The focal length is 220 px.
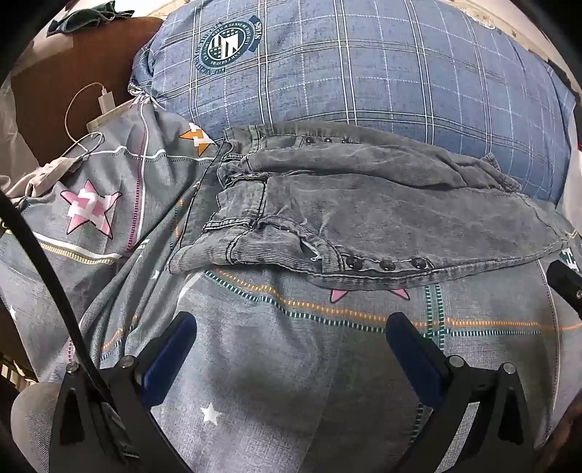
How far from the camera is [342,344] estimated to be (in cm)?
14.1

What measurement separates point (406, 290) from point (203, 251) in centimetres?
18.1

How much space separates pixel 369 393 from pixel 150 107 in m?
0.573

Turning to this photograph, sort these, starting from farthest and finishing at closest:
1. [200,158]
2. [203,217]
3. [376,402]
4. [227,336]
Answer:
[200,158], [203,217], [227,336], [376,402]

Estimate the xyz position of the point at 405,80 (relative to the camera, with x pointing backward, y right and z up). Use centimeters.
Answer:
(-32.9, 25.0, 36.2)

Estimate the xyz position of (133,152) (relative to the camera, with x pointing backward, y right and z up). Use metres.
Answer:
(-0.271, -0.253, 0.155)

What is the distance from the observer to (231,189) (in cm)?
27.5

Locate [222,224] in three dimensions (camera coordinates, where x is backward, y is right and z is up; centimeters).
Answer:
(-22.3, -7.0, 2.5)

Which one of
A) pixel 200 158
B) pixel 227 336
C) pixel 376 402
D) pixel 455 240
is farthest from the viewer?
pixel 200 158

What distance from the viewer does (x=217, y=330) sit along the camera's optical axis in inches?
6.03

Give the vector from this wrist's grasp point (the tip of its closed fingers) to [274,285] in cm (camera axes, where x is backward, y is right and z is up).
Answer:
(-4.7, -1.2, 0.5)

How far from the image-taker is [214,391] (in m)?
0.121

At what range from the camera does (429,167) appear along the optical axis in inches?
8.65

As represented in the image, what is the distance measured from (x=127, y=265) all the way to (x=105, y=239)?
0.169 ft

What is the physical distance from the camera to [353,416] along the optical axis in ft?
0.347

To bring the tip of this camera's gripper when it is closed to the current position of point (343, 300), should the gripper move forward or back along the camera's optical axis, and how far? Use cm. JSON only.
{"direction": "forward", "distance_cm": 3.4}

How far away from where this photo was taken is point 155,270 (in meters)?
0.205

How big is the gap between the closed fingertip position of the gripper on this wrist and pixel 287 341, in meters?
0.033

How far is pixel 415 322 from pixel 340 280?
0.070m

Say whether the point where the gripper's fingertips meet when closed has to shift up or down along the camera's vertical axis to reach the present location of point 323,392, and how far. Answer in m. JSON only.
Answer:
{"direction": "down", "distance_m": 0.057}

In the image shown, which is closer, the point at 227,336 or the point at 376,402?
the point at 376,402

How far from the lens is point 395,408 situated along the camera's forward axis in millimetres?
105

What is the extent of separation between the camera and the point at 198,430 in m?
0.101

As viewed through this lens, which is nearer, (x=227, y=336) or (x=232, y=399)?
(x=232, y=399)

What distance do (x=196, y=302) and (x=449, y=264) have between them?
23.2cm

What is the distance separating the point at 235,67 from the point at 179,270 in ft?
1.463

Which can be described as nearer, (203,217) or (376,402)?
(376,402)
